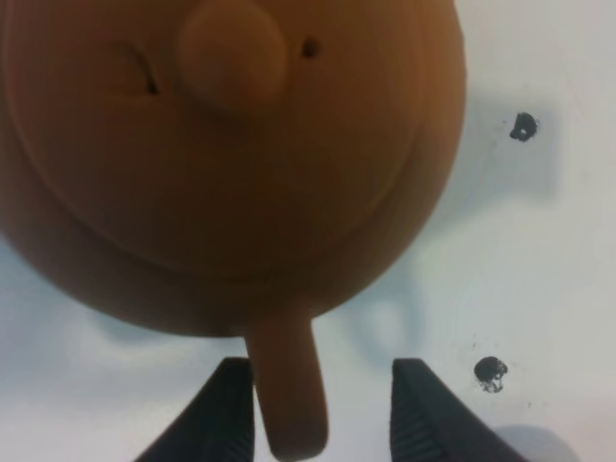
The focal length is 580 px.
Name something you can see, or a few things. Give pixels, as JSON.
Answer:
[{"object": "teapot", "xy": [222, 153]}]

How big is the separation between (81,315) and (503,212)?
0.11m

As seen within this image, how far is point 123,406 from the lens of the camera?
14.8 centimetres

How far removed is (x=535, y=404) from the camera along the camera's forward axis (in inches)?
6.86

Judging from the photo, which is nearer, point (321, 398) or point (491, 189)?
point (321, 398)

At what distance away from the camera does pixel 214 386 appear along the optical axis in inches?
4.09

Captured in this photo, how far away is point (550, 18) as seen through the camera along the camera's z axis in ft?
0.51

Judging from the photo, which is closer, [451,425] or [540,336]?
[451,425]

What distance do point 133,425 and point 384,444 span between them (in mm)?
69

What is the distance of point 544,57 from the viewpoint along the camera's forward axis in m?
0.16

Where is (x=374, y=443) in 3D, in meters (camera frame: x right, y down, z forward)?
(0.017, 0.059, 0.165)

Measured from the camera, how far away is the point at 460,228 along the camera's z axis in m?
0.16

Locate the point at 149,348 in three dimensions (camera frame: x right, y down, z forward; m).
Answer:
(-0.041, 0.029, 0.147)

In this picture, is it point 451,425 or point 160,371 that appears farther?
point 160,371

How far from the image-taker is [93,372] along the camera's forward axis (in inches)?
5.70

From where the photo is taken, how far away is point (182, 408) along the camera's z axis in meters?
0.15

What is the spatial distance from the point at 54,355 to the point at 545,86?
0.471 feet

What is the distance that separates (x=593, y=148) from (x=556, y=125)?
13mm
